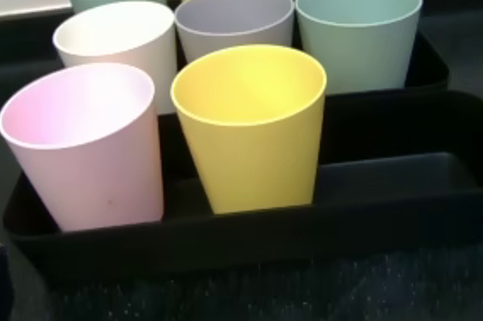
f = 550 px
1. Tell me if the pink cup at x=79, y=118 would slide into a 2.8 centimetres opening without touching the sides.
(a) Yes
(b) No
b
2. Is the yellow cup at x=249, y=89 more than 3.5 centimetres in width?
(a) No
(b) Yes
b
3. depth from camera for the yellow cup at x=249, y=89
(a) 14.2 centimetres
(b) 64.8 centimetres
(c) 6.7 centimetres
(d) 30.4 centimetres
d
